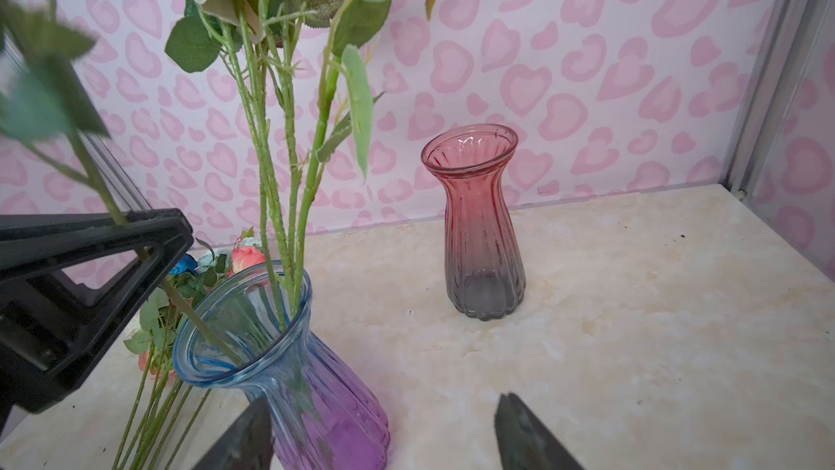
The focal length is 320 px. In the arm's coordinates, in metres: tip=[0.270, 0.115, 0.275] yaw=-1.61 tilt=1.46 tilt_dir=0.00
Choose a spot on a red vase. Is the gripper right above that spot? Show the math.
Red vase: at (473, 259)
Spot straight below the gripper: below the picture
Error right in the picture ≈ 0.063 m
Error up in the picture ≈ 0.247 m
Picture right, in the arm's axes = (cos(yaw), sin(yaw)) = (cos(-1.61), sin(-1.61)) = (-0.039, -0.999)
Picture up, in the arm's axes = (-sin(yaw), cos(yaw)) = (0.999, -0.039)
Move = error right * picture right + error up * picture up = 0.063 * (-0.039, -0.999) + 0.247 * (0.999, -0.039) = (0.244, -0.073) m
Goal = tip + move = (0.270, 0.115) + (0.244, -0.073) = (0.514, 0.042) m
Length of the move = sqrt(0.244^2 + (-0.073)^2) = 0.255 m
Lined up (within 0.02 m)? 0.255 >= 0.02, so no
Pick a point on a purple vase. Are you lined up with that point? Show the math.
Purple vase: at (332, 437)
Spot straight below the gripper: below the picture
Error right in the picture ≈ -0.092 m
Error up in the picture ≈ 0.082 m
Picture right, in the arm's axes = (cos(yaw), sin(yaw)) = (cos(-1.61), sin(-1.61)) = (-0.039, -0.999)
Picture up, in the arm's axes = (-sin(yaw), cos(yaw)) = (0.999, -0.039)
Move = error right * picture right + error up * picture up = -0.092 * (-0.039, -0.999) + 0.082 * (0.999, -0.039) = (0.086, 0.089) m
Goal = tip + move = (0.270, 0.115) + (0.086, 0.089) = (0.356, 0.204) m
Length of the move = sqrt(0.086^2 + 0.089^2) = 0.124 m
Lined up (within 0.02 m)? 0.124 >= 0.02, so no
